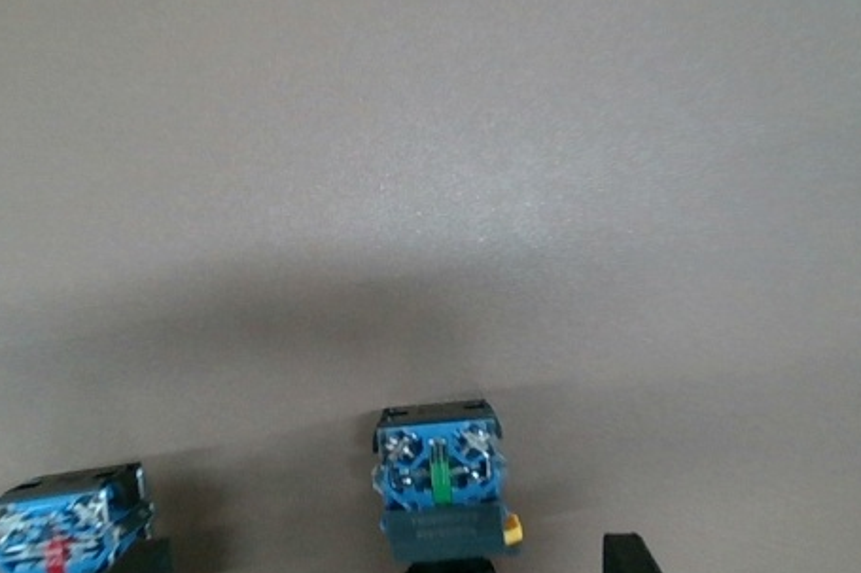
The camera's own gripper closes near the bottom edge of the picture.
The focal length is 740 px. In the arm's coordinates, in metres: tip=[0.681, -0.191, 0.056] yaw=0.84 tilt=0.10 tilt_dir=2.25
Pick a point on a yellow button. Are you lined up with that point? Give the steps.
Yellow button: pixel (443, 553)
Going straight down, the gripper lands at: (393, 500)
Gap right in the picture ≈ 0.013 m
Gap up in the picture ≈ -0.015 m
Picture right, in the arm's axes = (cos(yaw), sin(yaw)) = (cos(0.84), sin(0.84)) = (0.667, 0.745)
Picture up, in the arm's axes = (-sin(yaw), cos(yaw)) = (-0.745, 0.667)
Move = gap right × picture right + gap up × picture up = 0.013 × (0.667, 0.745) + (-0.015) × (-0.745, 0.667) = (0.020, 0.000) m
Goal = tip + move = (0.681, -0.191) + (0.020, 0.000) = (0.701, -0.191) m
Length of the move = √(0.020² + 0.000²) = 0.02000 m
Lined up (within 0.02 m)? 0.02000 ≥ 0.02, so no
